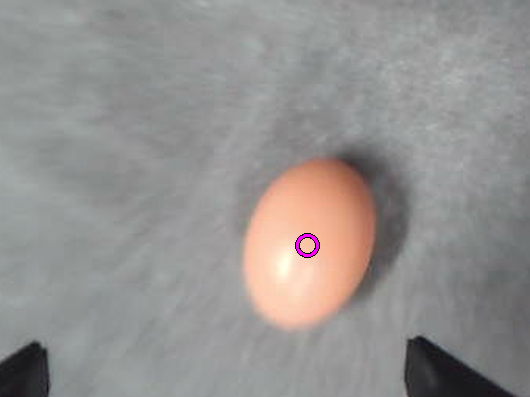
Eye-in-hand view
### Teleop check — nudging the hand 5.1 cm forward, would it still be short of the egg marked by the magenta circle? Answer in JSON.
{"result": true}

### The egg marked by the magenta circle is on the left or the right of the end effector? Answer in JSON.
{"result": "right"}

